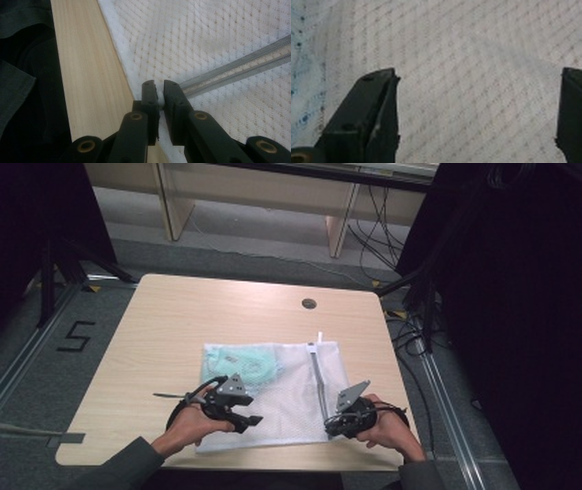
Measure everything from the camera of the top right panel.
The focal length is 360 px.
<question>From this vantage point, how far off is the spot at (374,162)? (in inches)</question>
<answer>3.0 in</answer>
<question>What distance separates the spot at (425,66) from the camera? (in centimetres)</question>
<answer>16.8 cm</answer>
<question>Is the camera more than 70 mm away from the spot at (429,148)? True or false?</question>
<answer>true</answer>
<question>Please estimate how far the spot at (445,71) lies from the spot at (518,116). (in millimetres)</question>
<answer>39 mm</answer>
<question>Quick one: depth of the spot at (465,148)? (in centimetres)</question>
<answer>15.3 cm</answer>
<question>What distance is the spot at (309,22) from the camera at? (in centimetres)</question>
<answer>17.3 cm</answer>
